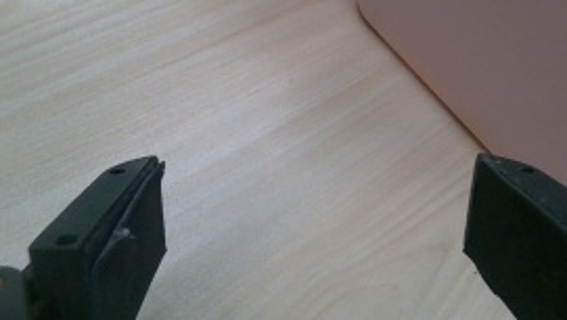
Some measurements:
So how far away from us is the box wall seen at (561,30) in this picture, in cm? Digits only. 15.0
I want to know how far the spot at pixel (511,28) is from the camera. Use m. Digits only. 0.162
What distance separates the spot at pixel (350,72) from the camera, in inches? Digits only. 7.7
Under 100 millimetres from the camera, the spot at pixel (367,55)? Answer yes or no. No.
